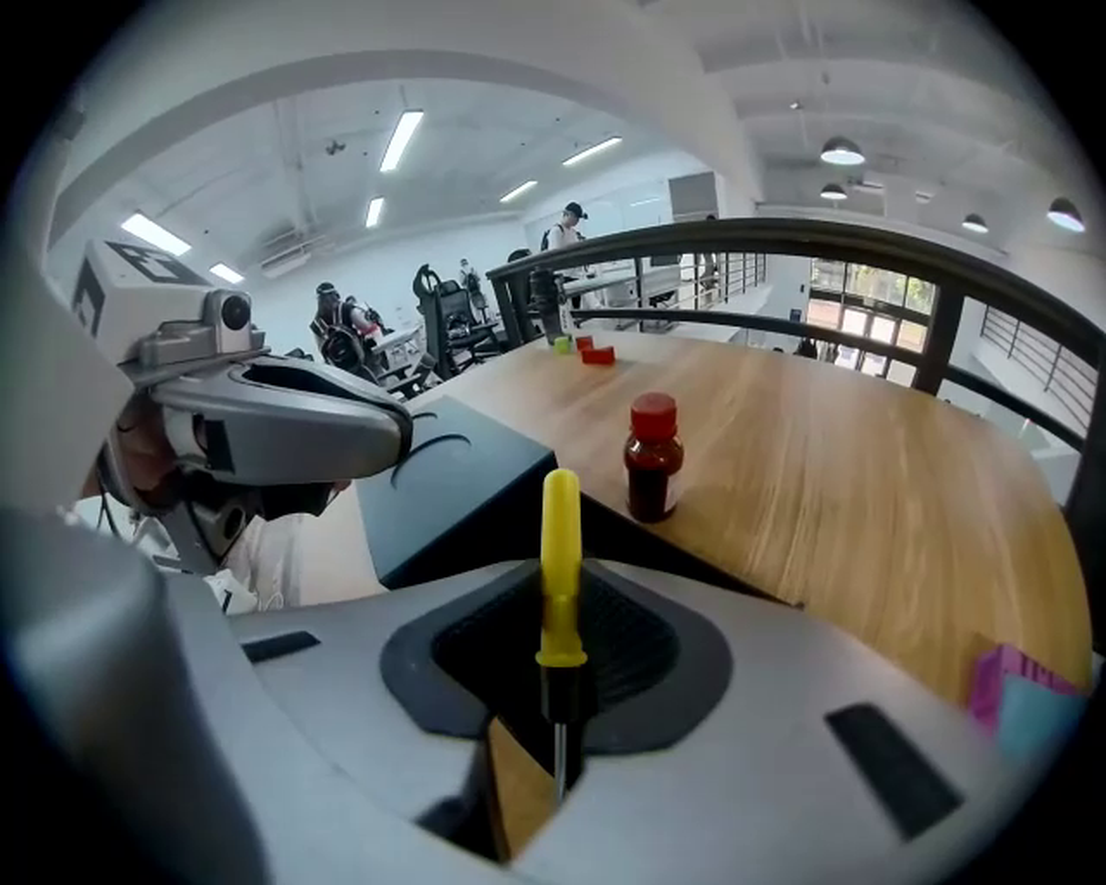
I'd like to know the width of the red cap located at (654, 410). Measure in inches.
It measures about 1.1 inches.
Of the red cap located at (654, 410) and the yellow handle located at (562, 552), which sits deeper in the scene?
The red cap, it's more distant.
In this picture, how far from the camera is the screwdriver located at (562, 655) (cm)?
The screwdriver located at (562, 655) sits about 8.7 centimetres away.
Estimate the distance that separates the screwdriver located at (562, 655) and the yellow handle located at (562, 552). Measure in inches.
I'd say 1.7 inches.
